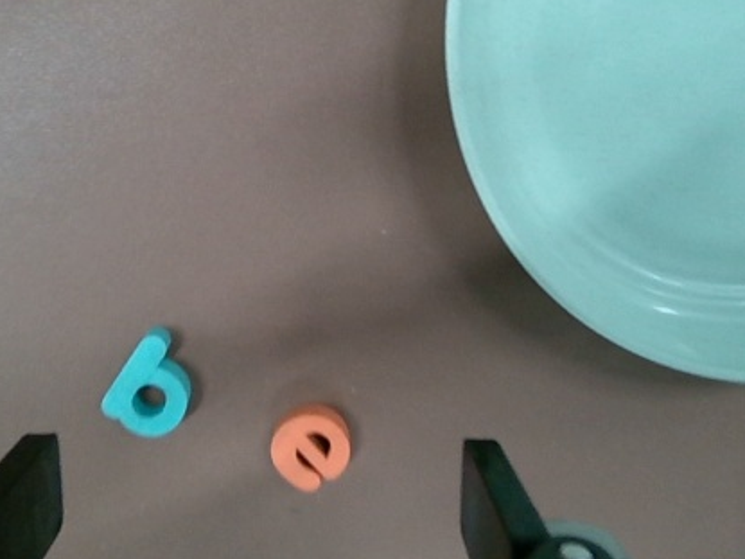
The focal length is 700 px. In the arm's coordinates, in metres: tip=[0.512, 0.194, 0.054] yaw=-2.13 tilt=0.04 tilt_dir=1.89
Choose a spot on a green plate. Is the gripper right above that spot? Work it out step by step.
Green plate: at (665, 0)
Spot straight below the gripper: (283, 360)
Error right in the image ≈ 0.113 m
Error up in the image ≈ 0.111 m
Image right, in the arm's axes = (cos(yaw), sin(yaw)) = (cos(-2.13), sin(-2.13)) = (-0.531, -0.848)
Image up, in the arm's axes = (-sin(yaw), cos(yaw)) = (0.848, -0.531)
Move = error right · image right + error up · image up = 0.113 · (-0.531, -0.848) + 0.111 · (0.848, -0.531) = (0.034, -0.155) m
Target = tip + move = (0.512, 0.194) + (0.034, -0.155) = (0.546, 0.039) m
Length of the move = √(0.034² + (-0.155)²) = 0.159 m
Lined up (within 0.02 m)? 0.159 ≥ 0.02, so no
